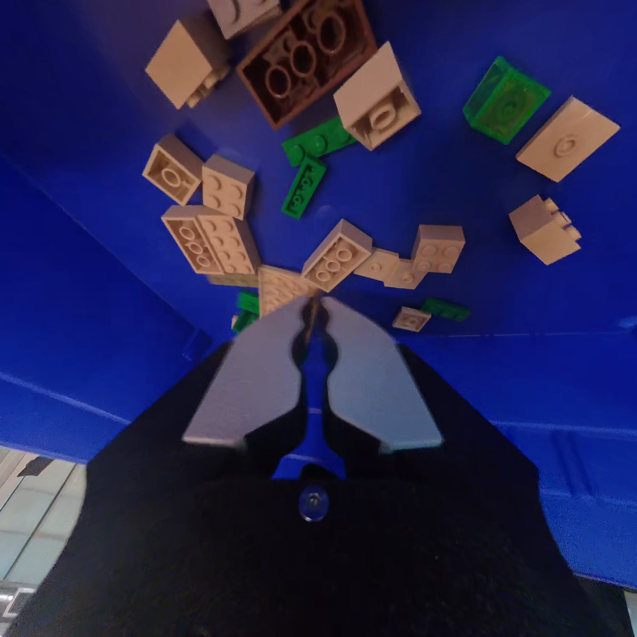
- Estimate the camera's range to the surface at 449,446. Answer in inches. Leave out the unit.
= 2.5
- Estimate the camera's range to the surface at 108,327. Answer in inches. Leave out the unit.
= 6.0
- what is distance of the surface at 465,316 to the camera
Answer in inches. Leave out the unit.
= 5.5
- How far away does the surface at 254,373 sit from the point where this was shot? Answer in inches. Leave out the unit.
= 3.2
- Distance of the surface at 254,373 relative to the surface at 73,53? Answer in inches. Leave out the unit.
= 4.4
